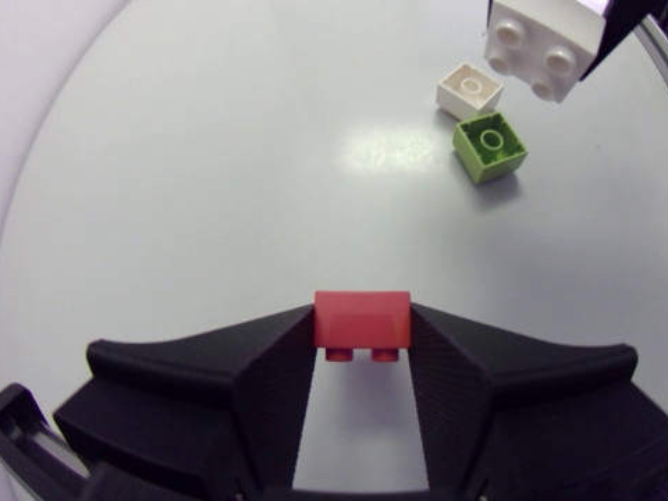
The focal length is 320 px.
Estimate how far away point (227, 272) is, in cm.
17.3
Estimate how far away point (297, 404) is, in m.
0.08
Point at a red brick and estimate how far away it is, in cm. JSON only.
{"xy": [362, 319], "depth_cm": 10.5}
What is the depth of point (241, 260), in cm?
17.5
